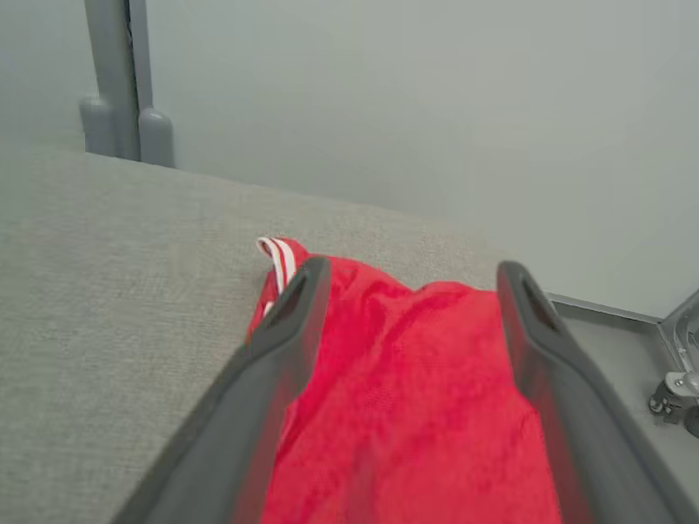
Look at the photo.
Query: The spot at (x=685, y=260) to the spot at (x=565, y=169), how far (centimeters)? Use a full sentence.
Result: The spot at (x=565, y=169) lies at a distance from the spot at (x=685, y=260) of about 39.4 centimeters.
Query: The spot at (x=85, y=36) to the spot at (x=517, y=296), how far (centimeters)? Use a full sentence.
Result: The spot at (x=517, y=296) lies at a distance from the spot at (x=85, y=36) of about 59.9 centimeters.
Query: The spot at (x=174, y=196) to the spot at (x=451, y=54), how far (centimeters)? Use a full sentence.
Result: The spot at (x=451, y=54) lies at a distance from the spot at (x=174, y=196) of about 36.9 centimeters.
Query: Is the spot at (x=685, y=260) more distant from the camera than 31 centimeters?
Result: yes
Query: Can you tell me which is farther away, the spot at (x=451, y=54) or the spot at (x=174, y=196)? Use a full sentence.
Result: Comparing the spot at (x=451, y=54) with the spot at (x=174, y=196), the object at greater depth is the spot at (x=451, y=54).
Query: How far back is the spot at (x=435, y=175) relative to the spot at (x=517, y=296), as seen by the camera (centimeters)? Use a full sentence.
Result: The depth gap between the spot at (x=517, y=296) and the farther spot at (x=435, y=175) is 53.4 centimeters.
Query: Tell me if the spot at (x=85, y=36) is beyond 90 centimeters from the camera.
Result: no
